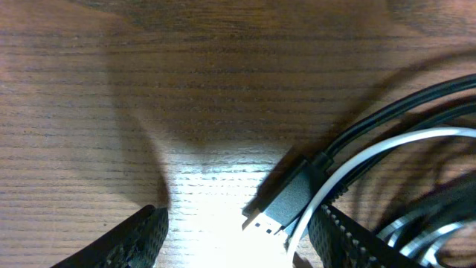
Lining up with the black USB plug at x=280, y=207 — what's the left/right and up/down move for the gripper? To line the gripper up with the black USB plug at x=280, y=207, it should move 17 mm right and 5 mm up.
